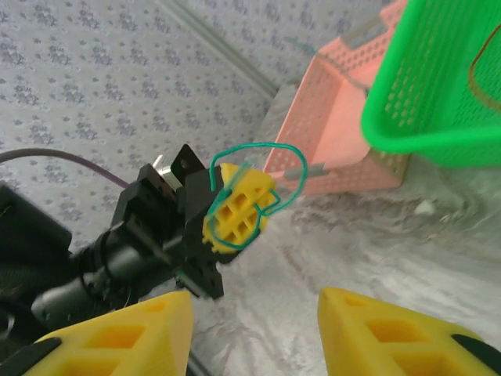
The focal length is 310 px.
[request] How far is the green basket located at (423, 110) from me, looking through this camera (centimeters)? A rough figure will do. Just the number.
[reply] 37
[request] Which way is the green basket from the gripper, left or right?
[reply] right
